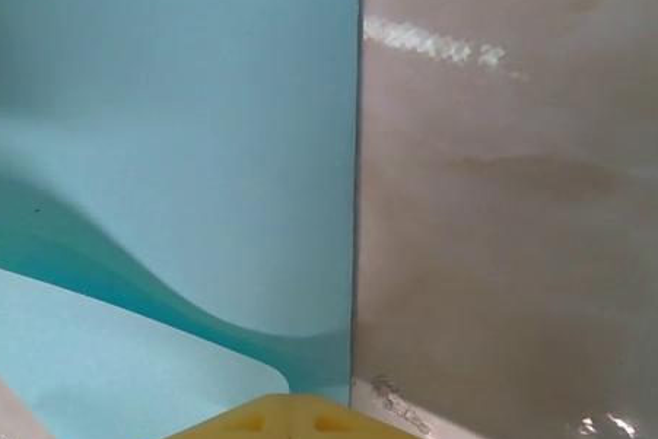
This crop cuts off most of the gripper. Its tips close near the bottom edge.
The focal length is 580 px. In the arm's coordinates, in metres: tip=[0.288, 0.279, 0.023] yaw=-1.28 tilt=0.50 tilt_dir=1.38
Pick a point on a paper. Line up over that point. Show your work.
Paper: pixel (118, 117)
Spot straight below the gripper: (327, 381)
Gap right in the image ≈ -0.043 m
Gap up in the image ≈ 0.047 m
Image right, in the arm's axes = (cos(yaw), sin(yaw)) = (cos(-1.28), sin(-1.28)) = (0.287, -0.958)
Image up, in the arm's axes = (-sin(yaw), cos(yaw)) = (0.958, 0.287)
Move = gap right * image right + gap up * image up = -0.043 * (0.287, -0.958) + 0.047 * (0.958, 0.287) = (0.033, 0.055) m
Goal = tip + move = (0.288, 0.279) + (0.033, 0.055) = (0.321, 0.334) m
Length of the move = sqrt(0.033^2 + 0.055^2) = 0.064 m
Lined up before moving (within 0.02 m)? 0.064 >= 0.02, so no
